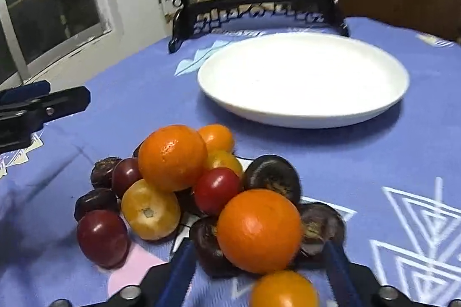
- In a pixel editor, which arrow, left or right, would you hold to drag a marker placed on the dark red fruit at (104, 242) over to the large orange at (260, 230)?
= right
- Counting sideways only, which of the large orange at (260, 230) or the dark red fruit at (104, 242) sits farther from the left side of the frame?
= the large orange
